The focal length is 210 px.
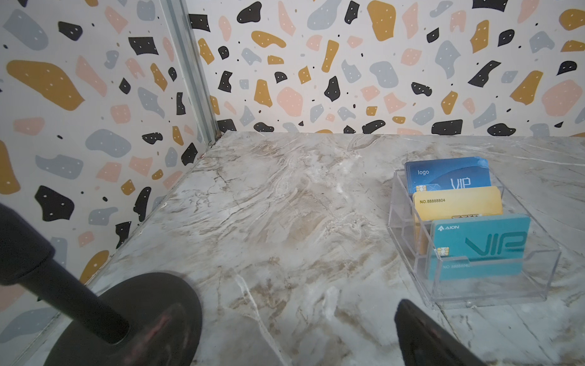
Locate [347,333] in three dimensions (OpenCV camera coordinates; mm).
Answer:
(46, 118, 175)

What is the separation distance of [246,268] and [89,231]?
23.1 cm

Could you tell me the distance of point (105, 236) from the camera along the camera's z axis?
11.84 inches

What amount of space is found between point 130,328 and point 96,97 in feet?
0.926

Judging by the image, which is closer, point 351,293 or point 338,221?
point 351,293

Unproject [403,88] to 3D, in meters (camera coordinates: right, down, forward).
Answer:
(0.217, -0.172, 0.433)

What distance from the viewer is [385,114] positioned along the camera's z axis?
1.519 ft

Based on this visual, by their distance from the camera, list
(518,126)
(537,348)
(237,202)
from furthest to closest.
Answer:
(518,126) > (237,202) > (537,348)

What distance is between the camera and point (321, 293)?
0.665 ft

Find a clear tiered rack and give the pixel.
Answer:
(483, 291)

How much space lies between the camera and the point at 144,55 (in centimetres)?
36.1

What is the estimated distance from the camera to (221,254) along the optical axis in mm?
244

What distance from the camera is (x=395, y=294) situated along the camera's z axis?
0.647ft

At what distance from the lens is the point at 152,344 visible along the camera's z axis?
0.230 ft

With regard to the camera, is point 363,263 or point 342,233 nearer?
point 363,263

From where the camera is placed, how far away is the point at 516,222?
0.626ft

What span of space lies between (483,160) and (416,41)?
0.259m

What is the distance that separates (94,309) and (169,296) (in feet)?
0.194
